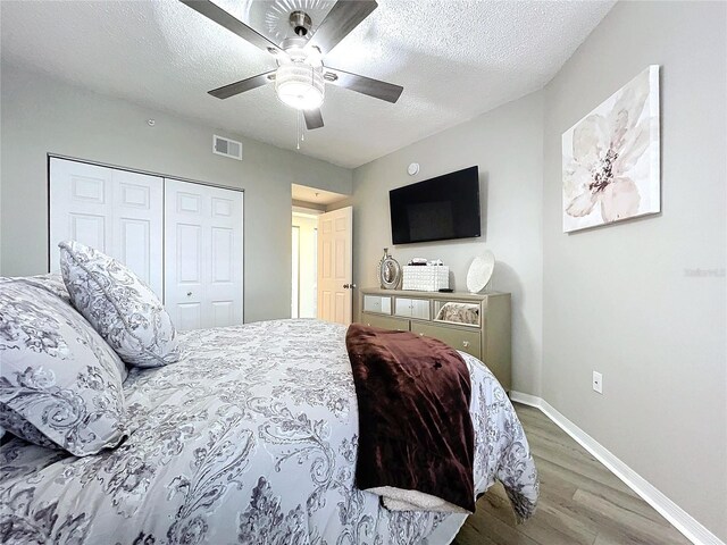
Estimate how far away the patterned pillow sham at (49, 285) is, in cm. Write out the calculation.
Endpoints: (23, 277), (70, 303)
Actual size: about 19.1 cm
Apparent size = sqrt((70 - 23)^2 + (303 - 277)^2) = 54 px
Focal length: about 290 px
Distance from the camera = focal length * actual size / apparent size = 290 * 19.1 / 54 = 102.6 cm
